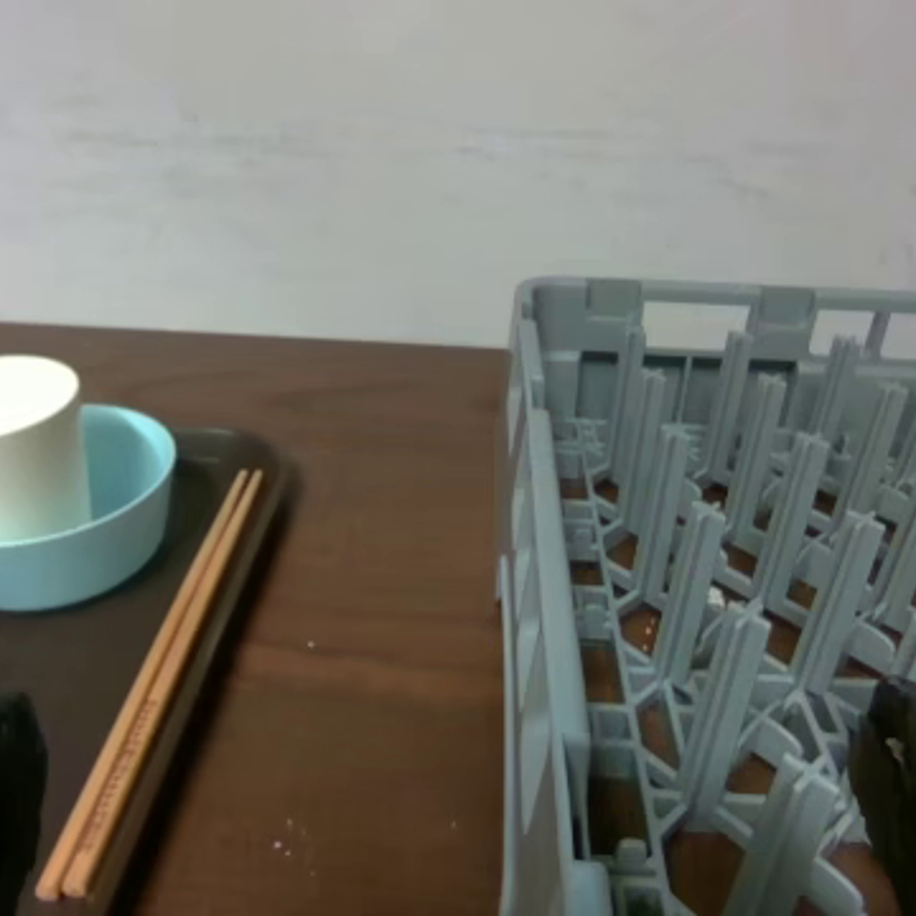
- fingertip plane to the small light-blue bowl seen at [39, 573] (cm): 21.8
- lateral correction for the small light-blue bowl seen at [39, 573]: left
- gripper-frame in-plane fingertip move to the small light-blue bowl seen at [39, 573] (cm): 16.7 left, 11.6 down
